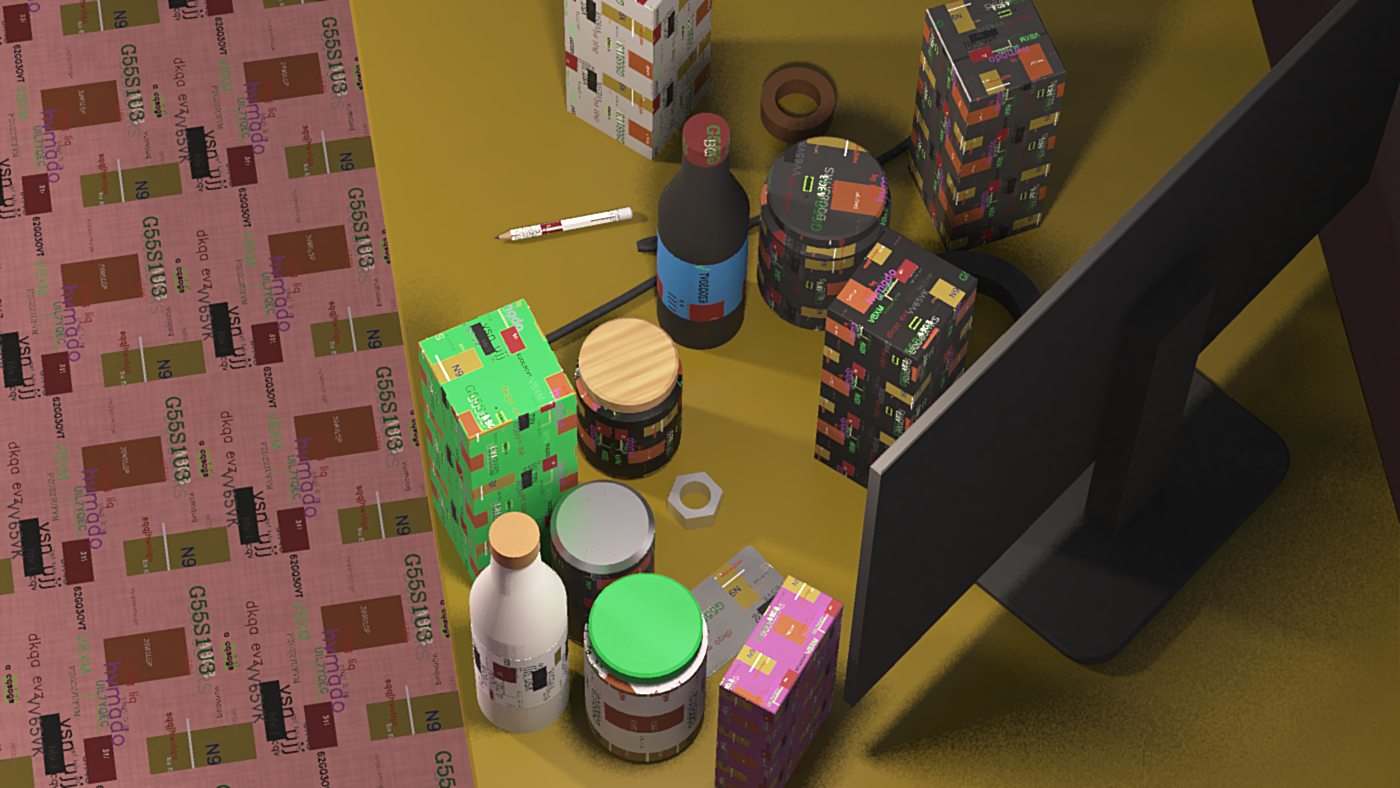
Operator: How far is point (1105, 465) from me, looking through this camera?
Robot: 2.59 metres
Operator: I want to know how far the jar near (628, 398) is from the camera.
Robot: 2.60 metres
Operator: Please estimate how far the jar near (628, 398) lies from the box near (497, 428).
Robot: 0.16 metres
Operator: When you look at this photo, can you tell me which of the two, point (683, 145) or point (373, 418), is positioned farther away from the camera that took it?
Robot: point (373, 418)
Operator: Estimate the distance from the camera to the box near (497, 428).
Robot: 2.45 metres
